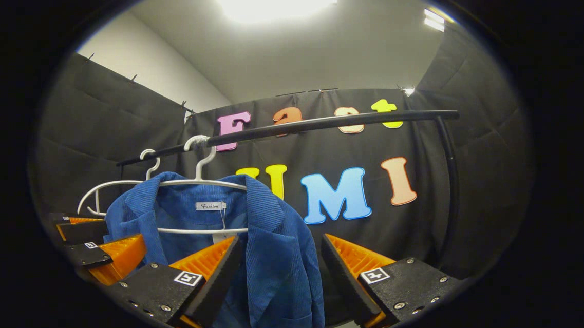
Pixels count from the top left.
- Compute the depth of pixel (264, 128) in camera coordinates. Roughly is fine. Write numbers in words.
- twenty-four centimetres
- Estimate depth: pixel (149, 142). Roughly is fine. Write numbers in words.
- seventy-nine centimetres
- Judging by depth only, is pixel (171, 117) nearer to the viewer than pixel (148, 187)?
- no
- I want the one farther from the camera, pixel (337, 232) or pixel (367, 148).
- pixel (367, 148)
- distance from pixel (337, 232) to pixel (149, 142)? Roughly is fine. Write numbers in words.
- one hundred thirty-one centimetres
